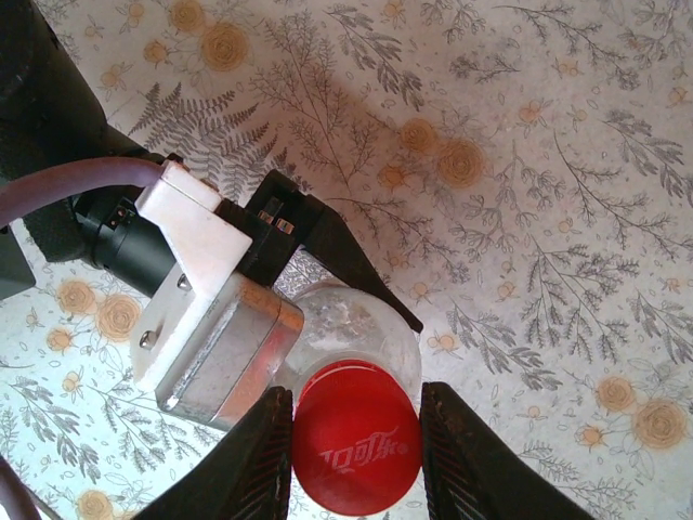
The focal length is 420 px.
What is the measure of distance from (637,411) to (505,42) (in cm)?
31.1

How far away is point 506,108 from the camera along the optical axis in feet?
1.097

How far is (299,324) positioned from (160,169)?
55mm

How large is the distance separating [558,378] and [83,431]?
0.391m

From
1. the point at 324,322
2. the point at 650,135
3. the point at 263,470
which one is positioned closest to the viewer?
the point at 263,470

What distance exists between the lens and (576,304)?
0.332m

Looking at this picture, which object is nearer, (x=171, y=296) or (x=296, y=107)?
(x=171, y=296)

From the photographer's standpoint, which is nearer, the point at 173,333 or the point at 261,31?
the point at 173,333

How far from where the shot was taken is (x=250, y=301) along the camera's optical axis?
111mm

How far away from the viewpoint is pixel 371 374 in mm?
99

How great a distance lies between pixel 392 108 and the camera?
0.338 m

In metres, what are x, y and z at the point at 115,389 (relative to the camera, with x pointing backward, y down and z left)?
(-0.347, 0.104, 0.194)

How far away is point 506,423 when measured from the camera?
334 mm

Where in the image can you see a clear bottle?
[363, 320]

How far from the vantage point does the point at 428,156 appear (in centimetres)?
33.7

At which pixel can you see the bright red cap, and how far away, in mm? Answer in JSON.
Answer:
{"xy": [358, 453], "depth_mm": 88}

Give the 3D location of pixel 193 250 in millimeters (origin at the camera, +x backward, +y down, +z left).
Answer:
(-111, -3, 41)

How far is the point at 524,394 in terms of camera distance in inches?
13.14

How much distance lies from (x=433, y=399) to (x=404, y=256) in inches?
10.22
